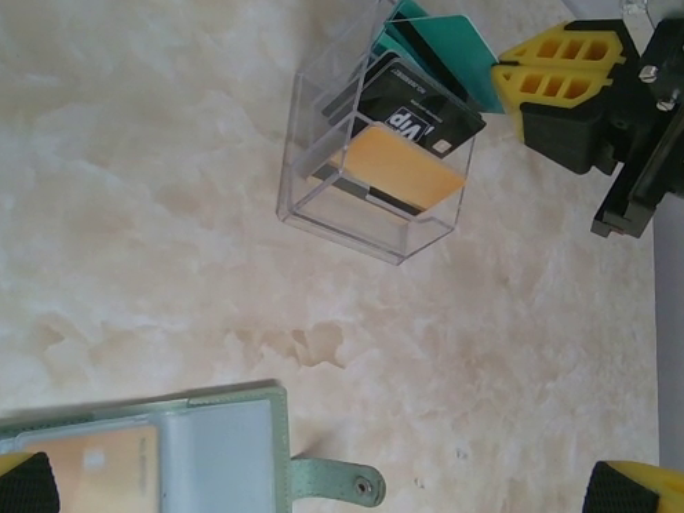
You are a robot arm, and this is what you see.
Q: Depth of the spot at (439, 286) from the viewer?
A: 403 mm
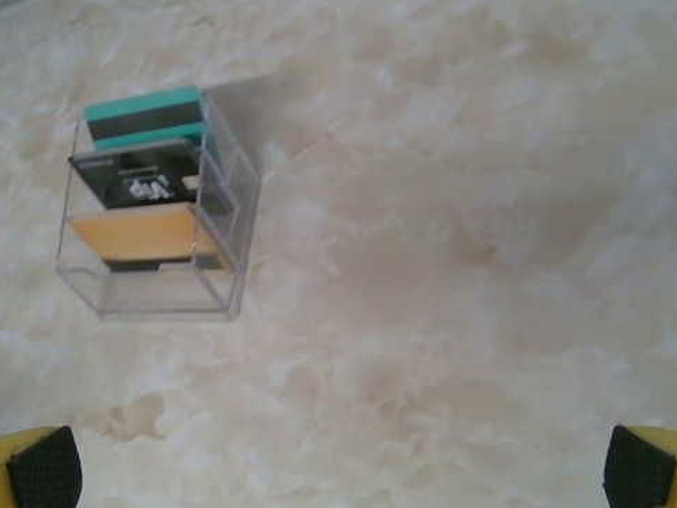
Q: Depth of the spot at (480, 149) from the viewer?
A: 304 mm
